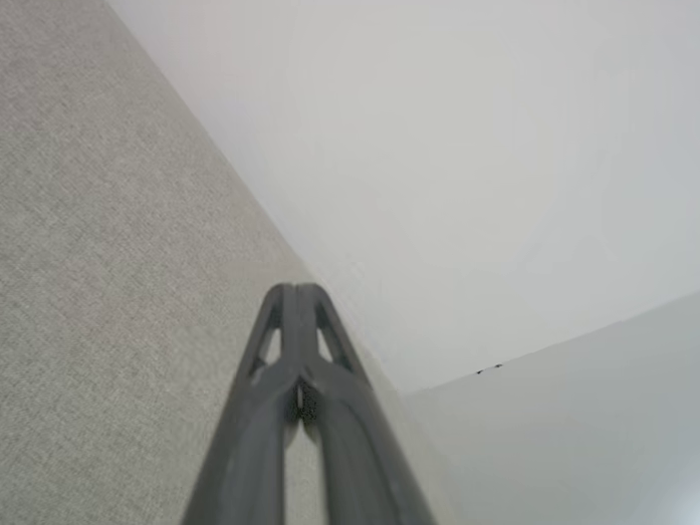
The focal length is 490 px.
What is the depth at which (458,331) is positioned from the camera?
85.0cm

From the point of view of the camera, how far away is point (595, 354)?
34.83 inches

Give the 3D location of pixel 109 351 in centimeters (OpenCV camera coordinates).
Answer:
(-11.0, 4.1, 22.0)

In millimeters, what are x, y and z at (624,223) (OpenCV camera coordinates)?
(385, -57, 731)

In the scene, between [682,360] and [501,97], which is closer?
[501,97]

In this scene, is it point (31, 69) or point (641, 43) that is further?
point (641, 43)

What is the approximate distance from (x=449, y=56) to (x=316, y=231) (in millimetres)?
293

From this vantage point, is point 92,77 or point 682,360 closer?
point 92,77

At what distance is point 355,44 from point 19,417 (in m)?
0.524

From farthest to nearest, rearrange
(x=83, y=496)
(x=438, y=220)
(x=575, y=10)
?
(x=438, y=220)
(x=575, y=10)
(x=83, y=496)

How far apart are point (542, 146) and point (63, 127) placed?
579 mm

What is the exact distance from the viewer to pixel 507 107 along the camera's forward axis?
62.3 cm

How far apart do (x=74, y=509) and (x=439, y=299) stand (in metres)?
0.673

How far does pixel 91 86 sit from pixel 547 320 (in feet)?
2.494

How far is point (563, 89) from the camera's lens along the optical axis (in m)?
0.605

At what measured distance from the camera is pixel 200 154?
1.312ft

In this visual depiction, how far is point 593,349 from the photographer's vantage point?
887 mm

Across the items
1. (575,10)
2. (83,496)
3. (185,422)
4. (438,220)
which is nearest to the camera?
(83,496)

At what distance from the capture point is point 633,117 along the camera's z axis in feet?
2.036

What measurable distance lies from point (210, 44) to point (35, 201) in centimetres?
41.7

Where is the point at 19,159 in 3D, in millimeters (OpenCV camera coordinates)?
(-155, -48, 214)

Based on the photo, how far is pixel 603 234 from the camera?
743 mm

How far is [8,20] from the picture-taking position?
247 millimetres
